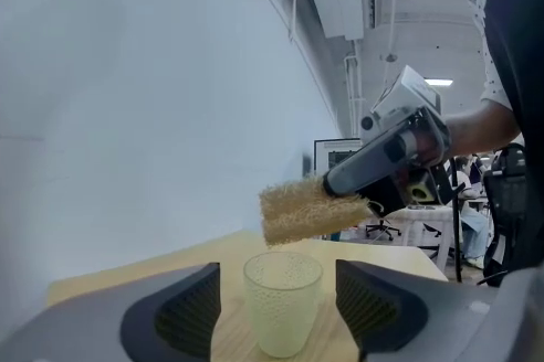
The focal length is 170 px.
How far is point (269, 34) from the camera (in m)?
0.795
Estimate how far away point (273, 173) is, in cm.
88.2
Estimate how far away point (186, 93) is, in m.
0.409
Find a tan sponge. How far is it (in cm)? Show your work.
Location: (300, 211)
Edge pixels: (261, 219), (359, 196)
Apparent size = sqrt((359 - 261)**2 + (219 - 196)**2) = 101 px
Real size ~ 8.5 cm
Distance = focal length * real size / apparent size = 170 * 8.5 / 101 = 14.3 cm
